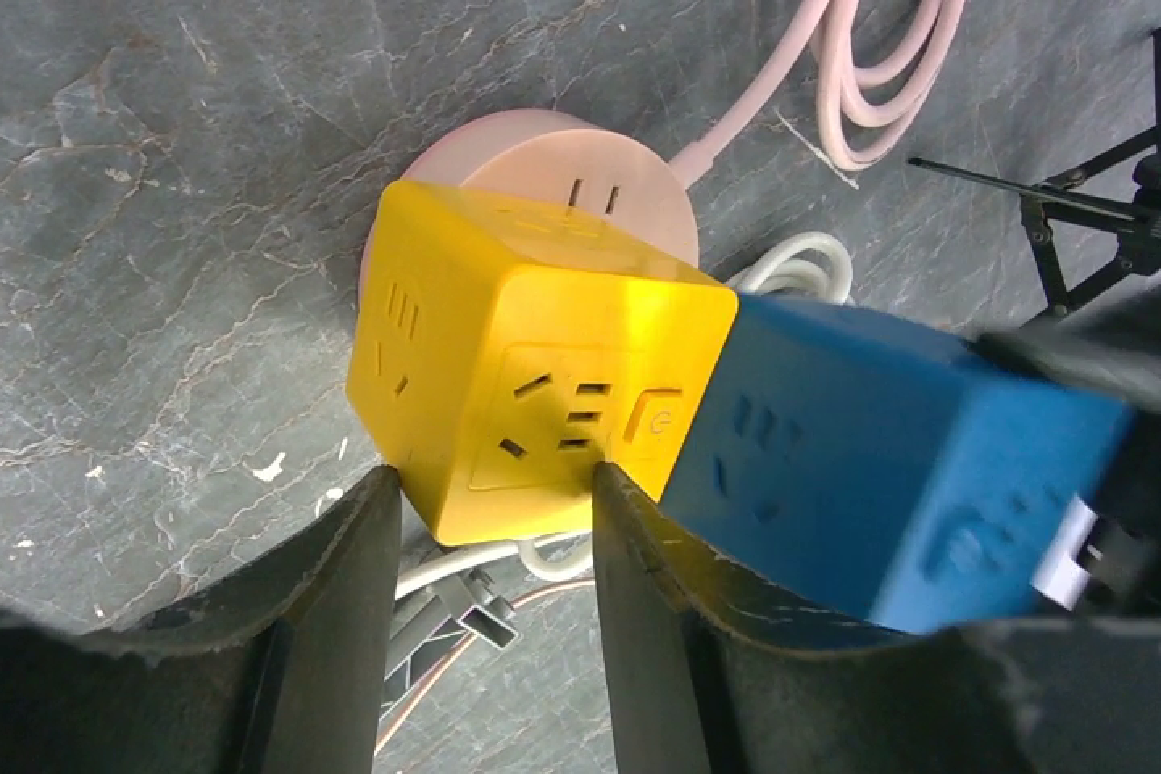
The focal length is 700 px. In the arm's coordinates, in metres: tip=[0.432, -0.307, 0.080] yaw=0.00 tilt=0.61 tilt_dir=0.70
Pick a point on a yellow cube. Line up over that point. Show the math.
Yellow cube: pixel (544, 331)
Spot straight below the gripper: (492, 476)
Error right in the image: about 0.003 m
Error up in the image: about 0.038 m
Image right, in the arm's axes = (cos(yaw), sin(yaw)) = (cos(0.00), sin(0.00)) = (1.000, 0.000)
Image up, in the arm's axes = (-sin(yaw), cos(yaw)) = (0.000, 1.000)
Move = error right * image right + error up * image up = 0.003 * (1.000, 0.000) + 0.038 * (0.000, 1.000) = (0.003, 0.038) m
New position = tip + move = (0.432, -0.307) + (0.003, 0.038) = (0.435, -0.269) m
Distance to move = sqrt(0.003^2 + 0.038^2) = 0.038 m
Already lined up (within 0.02 m)? 0.038 >= 0.02, so no
